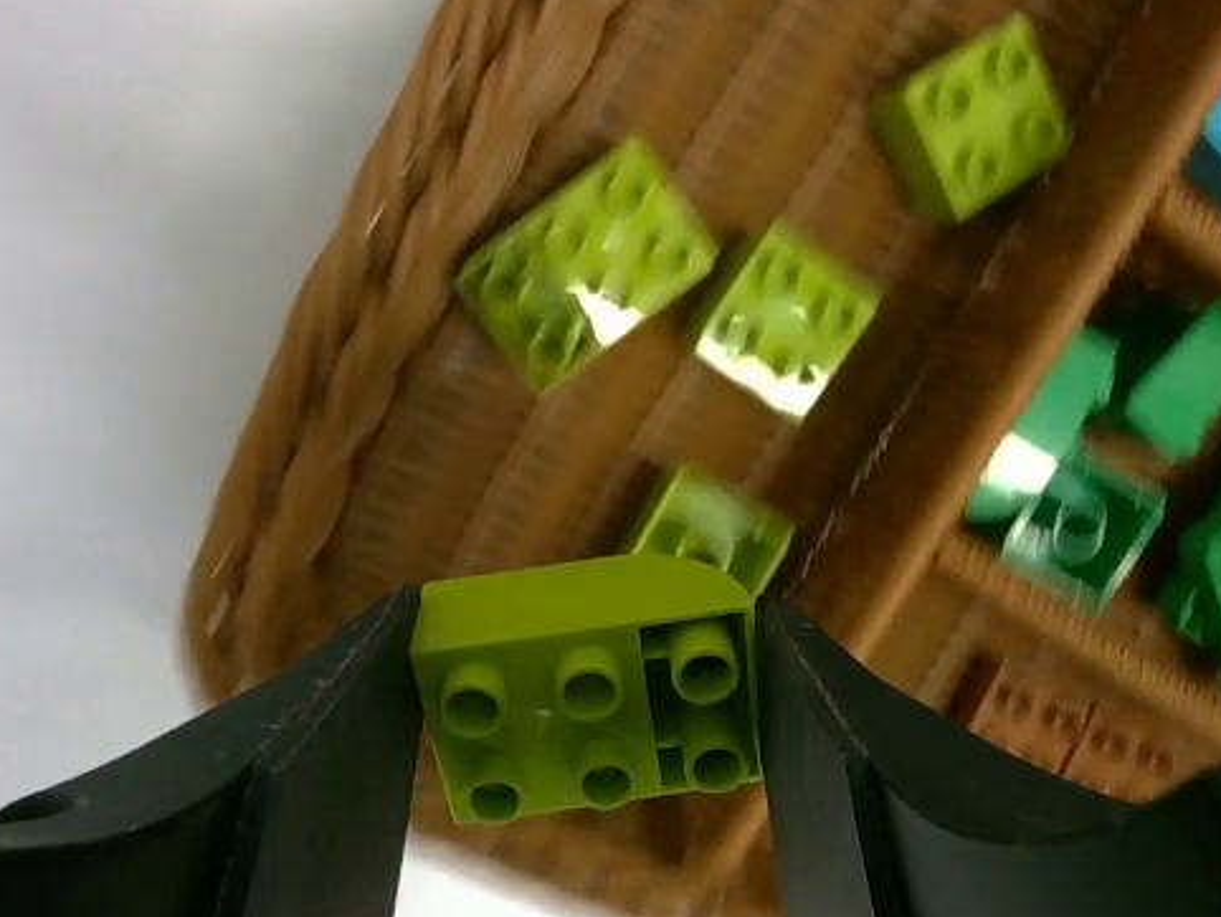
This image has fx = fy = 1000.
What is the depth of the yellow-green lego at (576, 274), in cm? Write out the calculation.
Physical size ≈ 5.1 cm
Edges: (492, 336), (680, 198)
Size in the image = √((680 − 492)² + (336 − 198)²) = 233 px
Depth = focal length × physical size ÷ size in the image = 1000 × 5.1 ÷ 233 = 21.9 cm
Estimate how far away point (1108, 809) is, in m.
0.07
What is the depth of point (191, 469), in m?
0.24
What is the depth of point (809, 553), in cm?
25.4
